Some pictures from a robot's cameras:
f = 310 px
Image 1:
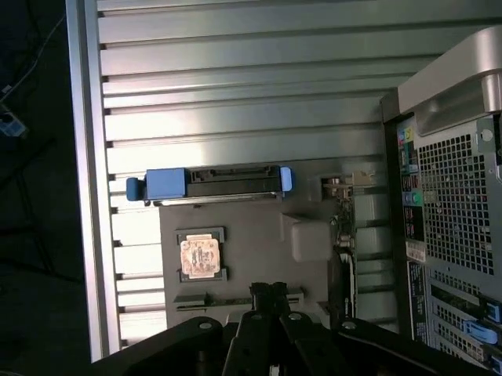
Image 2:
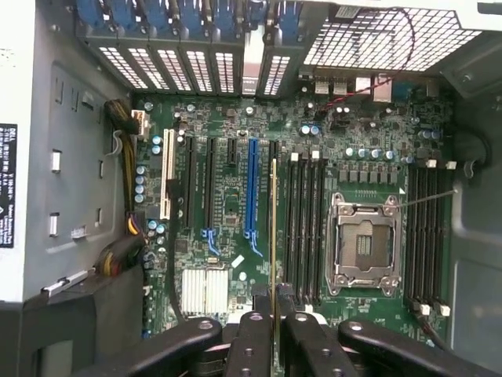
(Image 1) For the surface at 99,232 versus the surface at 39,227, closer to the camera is the surface at 99,232.
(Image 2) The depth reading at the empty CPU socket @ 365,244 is 0.31m.
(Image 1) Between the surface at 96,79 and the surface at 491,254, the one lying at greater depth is the surface at 96,79.
